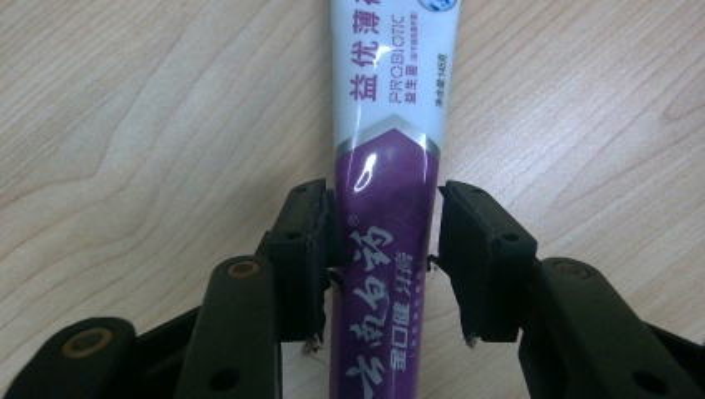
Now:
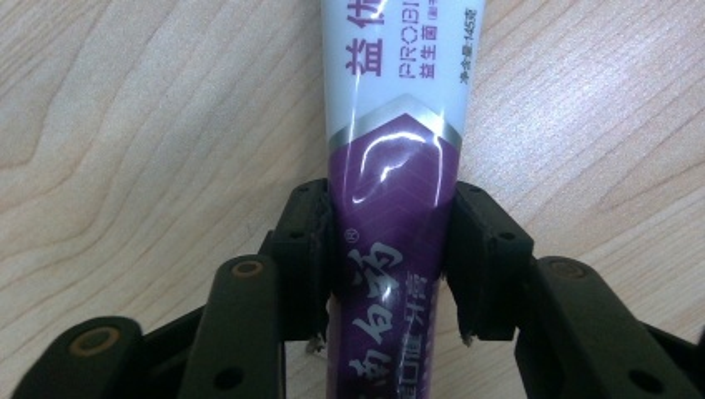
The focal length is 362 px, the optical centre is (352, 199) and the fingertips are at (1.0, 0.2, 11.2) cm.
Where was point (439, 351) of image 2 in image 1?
[430, 336]
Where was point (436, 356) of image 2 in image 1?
[427, 340]
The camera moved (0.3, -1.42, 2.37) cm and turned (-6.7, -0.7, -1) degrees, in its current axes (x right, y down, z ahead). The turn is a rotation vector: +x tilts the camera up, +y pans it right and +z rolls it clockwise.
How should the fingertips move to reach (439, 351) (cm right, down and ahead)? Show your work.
Same point in image 1: (430, 336)
Lens distortion: small
Without the rotation = (430, 336) rotated by (6.7, 0.7, 1) degrees = (430, 291)
Disparity in y = 291 − 351 = -60 px
Pixels from centre = 291 − 199 = 92 px
Depth = (focal length × move down − pixels from centre × move ahead) / disparity = (362 × (-1.42) − 92 × 2.37) / (-60) = (-514.04 − 218.04) / (-60) = -732.08 / (-60) = 12.2 cm
Right of the camera = (x − centre x) × depth / focal length = (439 − 352) × 12.2 / 362 = 2.9 cm
Down from the camera = (y − centre y) × depth / focal length = (351 − 199) × 12.2 / 362 = 5.1 cm
Offset = (right, down, depth) − fingertips = (2.9, 5.1, 12.2) − (1.0, 0.2, 11.2) = (1.9, 4.9, 1.0) cm
If I closed now, would that point be between the fingertips? no
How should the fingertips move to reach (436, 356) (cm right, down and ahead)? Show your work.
Same point in image 1: (427, 340)
Lens distortion: small
Without the rotation = (427, 340) rotated by (6.7, 0.7, 1) degrees = (427, 295)
Disparity in y = 295 − 356 = -61 px
Pixels from centre = 295 − 199 = 96 px
Depth = (focal length × move down − pixels from centre × move ahead) / disparity = (362 × (-1.42) − 96 × 2.37) / (-61) = (-514.04 − 227.52) / (-61) = -741.56 / (-61) = 12.2 cm
Right of the camera = (x − centre x) × depth / focal length = (436 − 352) × 12.2 / 362 = 2.8 cm
Down from the camera = (y − centre y) × depth / focal length = (356 − 199) × 12.2 / 362 = 5.3 cm
Offset = (right, down, depth) − fingertips = (2.8, 5.3, 12.2) − (1.0, 0.2, 11.2) = (1.8, 5.1, 1.0) cm
If I closed now, would that point be between the fingertips? no
